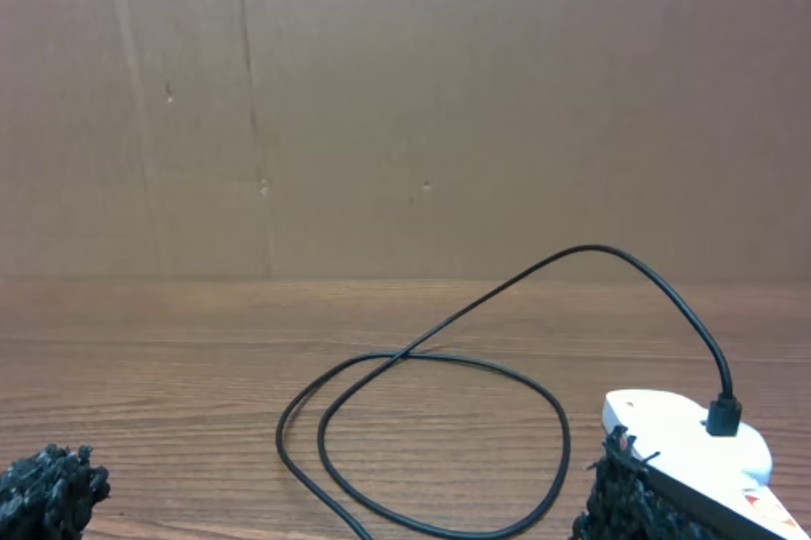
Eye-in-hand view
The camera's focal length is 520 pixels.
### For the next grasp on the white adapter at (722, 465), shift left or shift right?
My answer: right.

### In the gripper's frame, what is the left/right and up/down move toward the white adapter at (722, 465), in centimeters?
Move the gripper 19 centimeters right and 12 centimeters down.

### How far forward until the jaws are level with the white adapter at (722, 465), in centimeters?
Around 13 centimeters forward.

